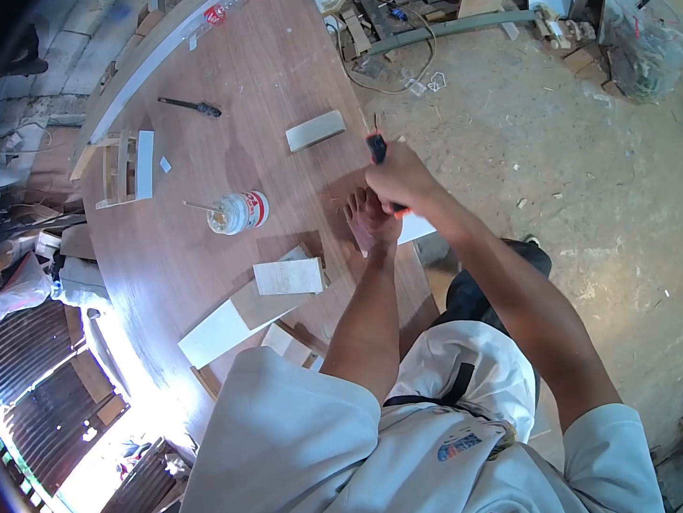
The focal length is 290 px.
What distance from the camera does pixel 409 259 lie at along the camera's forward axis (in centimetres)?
56.8

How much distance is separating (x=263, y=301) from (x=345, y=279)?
0.197 meters

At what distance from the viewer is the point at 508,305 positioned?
0.264 m

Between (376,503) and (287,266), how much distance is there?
0.490m

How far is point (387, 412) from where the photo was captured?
0.325m

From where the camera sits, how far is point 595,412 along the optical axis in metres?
0.156

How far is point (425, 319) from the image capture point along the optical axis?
588mm

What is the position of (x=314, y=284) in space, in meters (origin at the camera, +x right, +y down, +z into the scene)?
(-0.055, 0.055, 0.583)

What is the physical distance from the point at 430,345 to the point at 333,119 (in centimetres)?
45.6

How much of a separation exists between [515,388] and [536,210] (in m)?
1.017

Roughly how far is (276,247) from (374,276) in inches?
12.14

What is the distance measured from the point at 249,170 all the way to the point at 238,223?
0.541 feet

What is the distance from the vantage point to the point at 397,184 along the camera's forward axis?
31.5cm

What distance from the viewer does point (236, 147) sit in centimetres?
62.5

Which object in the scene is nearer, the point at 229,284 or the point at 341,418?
the point at 341,418

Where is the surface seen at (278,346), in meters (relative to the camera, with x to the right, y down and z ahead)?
(-0.159, 0.215, 0.679)

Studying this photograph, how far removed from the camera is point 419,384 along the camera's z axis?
41.0cm

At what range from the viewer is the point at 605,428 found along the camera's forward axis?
13.5 cm

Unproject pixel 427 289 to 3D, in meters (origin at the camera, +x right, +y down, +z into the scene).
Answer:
(0.175, 0.069, 0.575)
